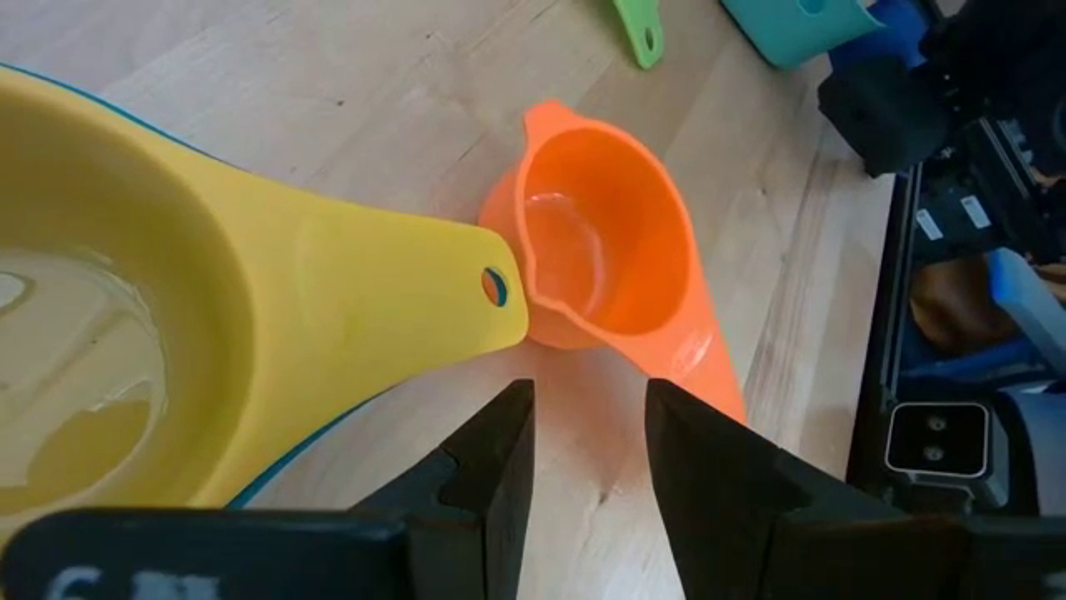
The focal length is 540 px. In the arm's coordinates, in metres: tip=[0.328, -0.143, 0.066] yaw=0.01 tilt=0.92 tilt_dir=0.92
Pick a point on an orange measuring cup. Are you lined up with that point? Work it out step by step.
Orange measuring cup: at (587, 214)
Spot straight below the gripper: (430, 428)
Offset right in the picture ≈ 0.050 m
Offset up in the picture ≈ 0.081 m
Picture right, in the arm's axes = (cos(yaw), sin(yaw)) = (cos(0.01), sin(0.01)) = (1.000, 0.010)
Picture up, in the arm's axes = (-sin(yaw), cos(yaw)) = (-0.010, 1.000)
Move = offset right * picture right + offset up * picture up = 0.050 * (1.000, 0.010) + 0.081 * (-0.010, 1.000) = (0.049, 0.082) m
Goal = tip + move = (0.328, -0.143) + (0.049, 0.082) = (0.377, -0.061) m
Distance to move = sqrt(0.049^2 + 0.082^2) = 0.096 m
Lined up (within 0.02 m)? 0.096 >= 0.02, so no
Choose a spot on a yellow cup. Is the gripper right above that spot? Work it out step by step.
Yellow cup: at (317, 297)
Spot straight below the gripper: (430, 428)
Offset right in the picture ≈ -0.052 m
Offset up in the picture ≈ 0.014 m
Picture right, in the arm's axes = (cos(yaw), sin(yaw)) = (cos(0.01), sin(0.01)) = (1.000, 0.010)
Picture up, in the arm's axes = (-sin(yaw), cos(yaw)) = (-0.010, 1.000)
Move = offset right * picture right + offset up * picture up = -0.052 * (1.000, 0.010) + 0.014 * (-0.010, 1.000) = (-0.052, 0.013) m
Goal = tip + move = (0.328, -0.143) + (-0.052, 0.013) = (0.276, -0.130) m
Distance to move = sqrt((-0.052)^2 + 0.013^2) = 0.054 m
Lined up (within 0.02 m)? 0.054 >= 0.02, so no
